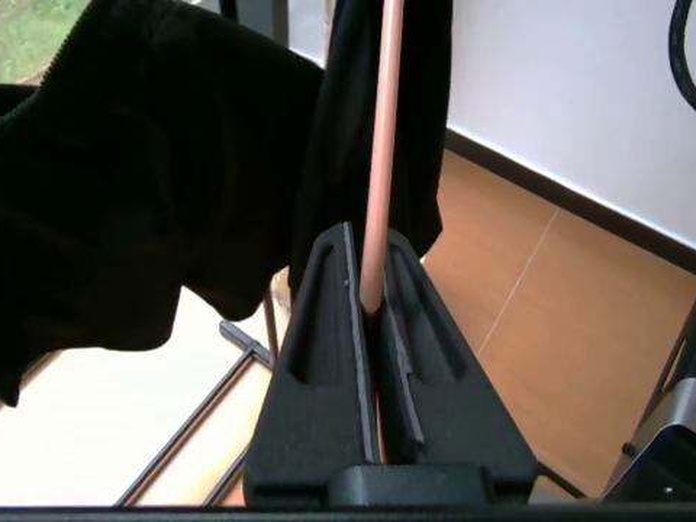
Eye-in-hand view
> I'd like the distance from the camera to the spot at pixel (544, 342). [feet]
The spot at pixel (544, 342) lies at roughly 4.5 feet from the camera.
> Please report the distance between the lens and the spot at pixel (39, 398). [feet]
The camera is separated from the spot at pixel (39, 398) by 3.9 feet.
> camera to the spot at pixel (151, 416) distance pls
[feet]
Measured from the camera, the spot at pixel (151, 416) is 3.9 feet away.
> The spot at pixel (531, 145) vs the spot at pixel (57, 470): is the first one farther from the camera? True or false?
true
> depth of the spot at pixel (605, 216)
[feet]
The image puts the spot at pixel (605, 216) at a depth of 5.0 feet.
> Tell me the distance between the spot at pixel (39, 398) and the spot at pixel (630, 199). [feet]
The segment joining the spot at pixel (39, 398) and the spot at pixel (630, 199) has a length of 5.8 feet.
